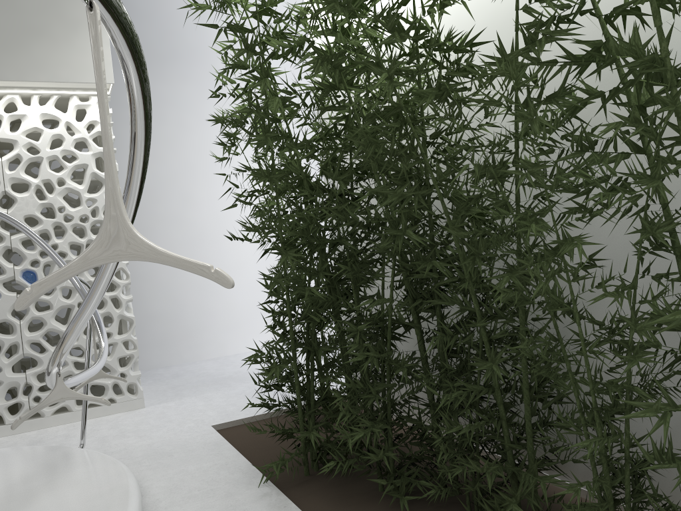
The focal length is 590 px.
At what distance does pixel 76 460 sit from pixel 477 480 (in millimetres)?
2664

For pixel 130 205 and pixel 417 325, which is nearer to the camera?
pixel 130 205

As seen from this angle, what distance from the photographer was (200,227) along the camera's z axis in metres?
8.44

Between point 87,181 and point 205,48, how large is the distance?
3.69 m

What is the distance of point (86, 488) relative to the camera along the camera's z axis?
3.41 meters

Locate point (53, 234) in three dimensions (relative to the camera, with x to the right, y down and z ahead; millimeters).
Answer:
(-2716, -198, 5582)

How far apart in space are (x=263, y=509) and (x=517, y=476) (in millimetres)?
1375

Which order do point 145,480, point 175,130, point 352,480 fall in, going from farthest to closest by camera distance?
point 175,130 → point 145,480 → point 352,480

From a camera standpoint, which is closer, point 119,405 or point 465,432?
point 465,432

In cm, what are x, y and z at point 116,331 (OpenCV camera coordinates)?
(-220, 75, 580)

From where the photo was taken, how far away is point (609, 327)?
2.10 metres

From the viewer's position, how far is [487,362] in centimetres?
263

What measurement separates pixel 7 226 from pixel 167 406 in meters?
2.68

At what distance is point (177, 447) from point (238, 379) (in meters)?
2.28

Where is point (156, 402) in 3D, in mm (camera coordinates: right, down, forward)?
(-1879, 1505, 6025)

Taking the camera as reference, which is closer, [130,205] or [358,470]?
[130,205]

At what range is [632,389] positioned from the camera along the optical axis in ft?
6.40

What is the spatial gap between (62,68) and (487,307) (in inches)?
176

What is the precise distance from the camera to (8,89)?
17.7 feet

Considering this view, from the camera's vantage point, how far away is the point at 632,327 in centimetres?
188

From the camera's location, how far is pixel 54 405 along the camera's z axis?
18.2ft

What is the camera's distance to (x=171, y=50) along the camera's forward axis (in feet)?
27.4

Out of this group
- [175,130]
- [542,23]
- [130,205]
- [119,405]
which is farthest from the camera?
[175,130]
